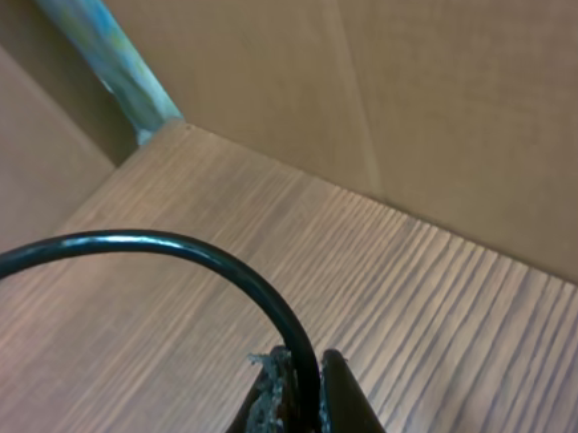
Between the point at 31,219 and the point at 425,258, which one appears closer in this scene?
the point at 425,258

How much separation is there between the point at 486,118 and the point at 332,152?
0.114 metres

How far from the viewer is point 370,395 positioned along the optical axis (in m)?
0.216

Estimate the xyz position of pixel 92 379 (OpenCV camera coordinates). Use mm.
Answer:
(-121, 101, 274)

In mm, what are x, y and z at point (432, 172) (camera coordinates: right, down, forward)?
(75, -23, 220)

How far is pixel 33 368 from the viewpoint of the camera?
293 mm

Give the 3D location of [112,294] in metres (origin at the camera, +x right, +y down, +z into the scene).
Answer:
(-0.122, 0.054, 0.307)

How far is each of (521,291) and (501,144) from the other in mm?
90

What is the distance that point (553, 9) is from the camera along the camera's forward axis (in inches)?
4.70

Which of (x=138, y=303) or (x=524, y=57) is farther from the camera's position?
(x=138, y=303)

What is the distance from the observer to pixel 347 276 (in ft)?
0.841

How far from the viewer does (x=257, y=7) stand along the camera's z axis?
0.206 meters

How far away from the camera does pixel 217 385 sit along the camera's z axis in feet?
0.806

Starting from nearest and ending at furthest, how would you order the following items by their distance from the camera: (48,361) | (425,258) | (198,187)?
(425,258), (48,361), (198,187)

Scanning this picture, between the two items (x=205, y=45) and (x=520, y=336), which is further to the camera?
(x=205, y=45)

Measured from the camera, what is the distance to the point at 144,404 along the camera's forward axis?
25.4 centimetres

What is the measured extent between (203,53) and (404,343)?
0.695 feet

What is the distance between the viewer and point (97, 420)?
25.8 cm

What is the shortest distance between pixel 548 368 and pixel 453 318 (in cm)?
4.8

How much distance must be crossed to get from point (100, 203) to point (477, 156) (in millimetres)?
298

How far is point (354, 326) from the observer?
23.9 cm

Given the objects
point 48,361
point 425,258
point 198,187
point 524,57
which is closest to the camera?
point 524,57
